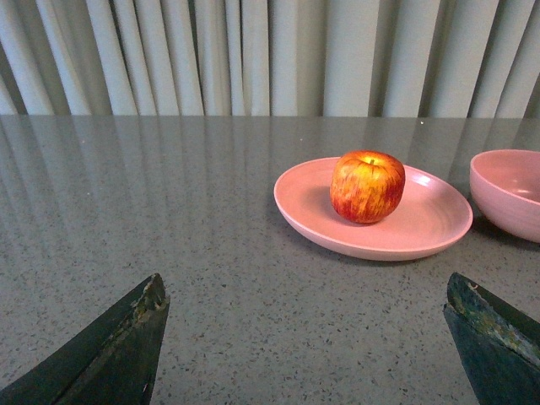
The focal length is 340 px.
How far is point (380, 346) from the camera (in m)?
0.215
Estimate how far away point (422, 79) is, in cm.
68.1
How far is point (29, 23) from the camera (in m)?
0.637
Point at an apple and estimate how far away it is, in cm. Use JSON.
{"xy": [368, 177], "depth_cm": 30.0}
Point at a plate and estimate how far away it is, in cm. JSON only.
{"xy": [432, 217], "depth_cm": 34.6}
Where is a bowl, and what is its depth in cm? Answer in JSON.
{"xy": [504, 175], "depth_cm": 37.9}
